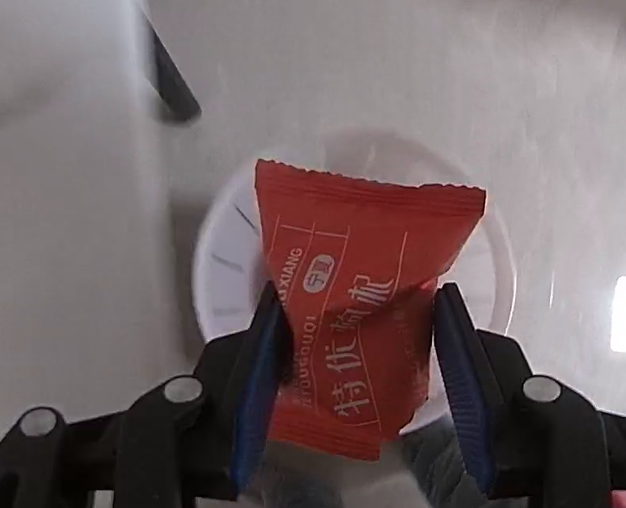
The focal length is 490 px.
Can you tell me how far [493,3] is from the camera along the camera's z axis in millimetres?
967

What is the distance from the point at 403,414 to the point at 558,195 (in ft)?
3.107

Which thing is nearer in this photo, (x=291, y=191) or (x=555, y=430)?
(x=555, y=430)

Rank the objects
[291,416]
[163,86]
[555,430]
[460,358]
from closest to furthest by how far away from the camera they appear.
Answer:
[555,430], [460,358], [291,416], [163,86]

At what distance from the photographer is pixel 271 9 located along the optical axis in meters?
0.934

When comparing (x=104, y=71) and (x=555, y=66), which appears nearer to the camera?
(x=104, y=71)

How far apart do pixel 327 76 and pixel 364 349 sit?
891 millimetres

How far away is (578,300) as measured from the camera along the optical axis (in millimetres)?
885

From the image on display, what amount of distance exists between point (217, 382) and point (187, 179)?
0.839m

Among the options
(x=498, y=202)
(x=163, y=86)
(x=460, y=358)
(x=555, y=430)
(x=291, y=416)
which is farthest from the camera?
(x=498, y=202)

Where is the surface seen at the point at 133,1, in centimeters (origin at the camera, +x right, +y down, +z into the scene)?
(-5.9, -7.7, 13.2)

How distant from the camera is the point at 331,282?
11.4 centimetres

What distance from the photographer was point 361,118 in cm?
91.2

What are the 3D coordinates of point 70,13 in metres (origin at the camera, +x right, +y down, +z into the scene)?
(-0.082, -0.074, 0.131)

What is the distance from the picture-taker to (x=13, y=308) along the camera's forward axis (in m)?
0.120

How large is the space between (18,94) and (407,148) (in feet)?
0.989

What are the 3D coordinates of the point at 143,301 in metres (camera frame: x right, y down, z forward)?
(-0.044, 0.013, 0.122)

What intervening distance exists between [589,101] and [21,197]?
113.7cm

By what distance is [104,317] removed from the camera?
0.397ft

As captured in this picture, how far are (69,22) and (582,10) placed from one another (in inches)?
49.58

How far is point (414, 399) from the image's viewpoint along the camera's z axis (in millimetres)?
110

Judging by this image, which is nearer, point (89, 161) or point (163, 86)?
point (89, 161)

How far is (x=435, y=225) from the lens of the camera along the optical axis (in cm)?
11.3
